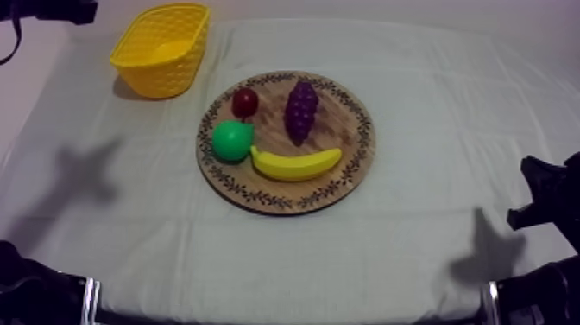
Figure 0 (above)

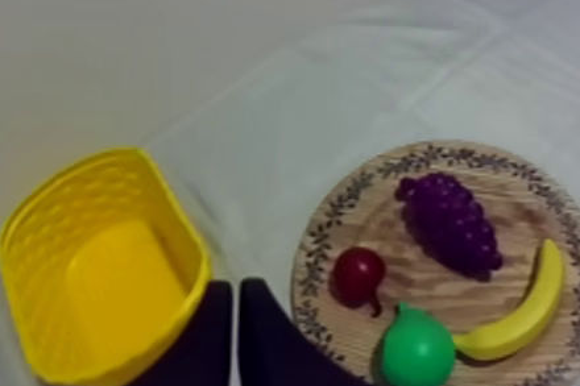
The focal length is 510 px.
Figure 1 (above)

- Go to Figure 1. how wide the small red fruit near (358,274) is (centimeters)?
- ~5 centimeters
